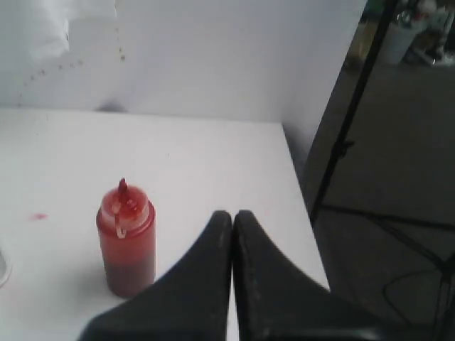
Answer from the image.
gripper opening for the bottle:
6.8 centimetres.
measured depth of the bottle:
42.3 centimetres.
